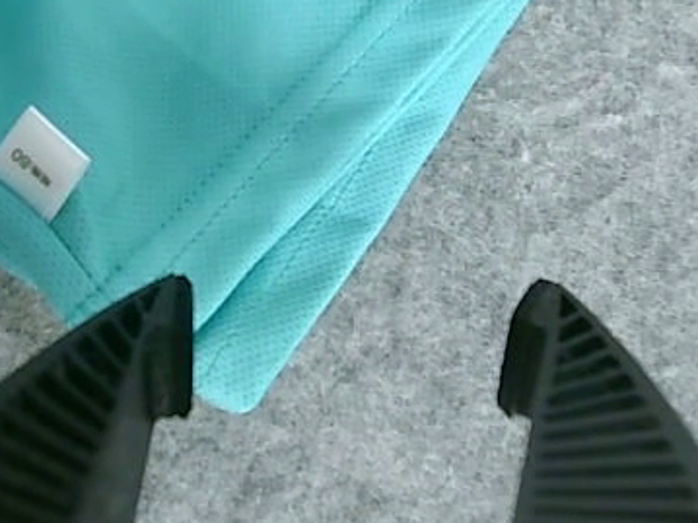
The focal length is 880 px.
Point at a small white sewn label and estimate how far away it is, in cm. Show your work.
Pixel: (37, 160)
Edges: (8, 136), (73, 192)
Apparent size = √((73 − 8)² + (192 − 136)²) = 86 px
True size ≈ 1.6 cm
Distance = focal length × true size ÷ apparent size = 880 × 1.6 ÷ 86 = 16.4 cm
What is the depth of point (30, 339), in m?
0.174
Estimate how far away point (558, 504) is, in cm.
8.6
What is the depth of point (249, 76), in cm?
17.1
